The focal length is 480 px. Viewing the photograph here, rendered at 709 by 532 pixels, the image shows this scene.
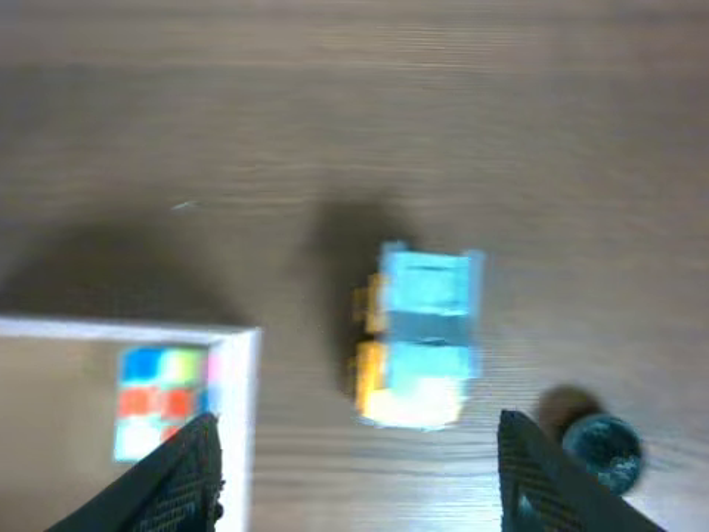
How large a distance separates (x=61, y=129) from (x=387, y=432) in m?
0.292

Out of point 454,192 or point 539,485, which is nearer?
point 539,485

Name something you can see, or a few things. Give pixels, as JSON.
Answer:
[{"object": "container", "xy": [53, 328]}]

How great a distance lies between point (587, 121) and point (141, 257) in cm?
32.0

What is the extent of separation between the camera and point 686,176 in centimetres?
34.2

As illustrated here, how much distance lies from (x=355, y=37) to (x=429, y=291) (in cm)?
19.4

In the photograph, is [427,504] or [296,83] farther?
[296,83]

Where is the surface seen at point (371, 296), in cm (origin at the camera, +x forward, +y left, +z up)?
(30.7, -1.1, -1.9)

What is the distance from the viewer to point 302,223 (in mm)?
317

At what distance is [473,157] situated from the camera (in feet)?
1.086

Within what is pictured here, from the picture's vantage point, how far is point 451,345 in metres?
0.246

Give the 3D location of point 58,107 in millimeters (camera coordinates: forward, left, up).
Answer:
(313, 197, 106)

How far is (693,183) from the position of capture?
342 mm

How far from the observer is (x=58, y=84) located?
0.314 metres

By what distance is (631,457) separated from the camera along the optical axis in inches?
11.59

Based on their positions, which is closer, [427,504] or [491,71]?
[427,504]

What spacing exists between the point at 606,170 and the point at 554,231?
5.9 centimetres

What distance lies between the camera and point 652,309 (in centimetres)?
33.0
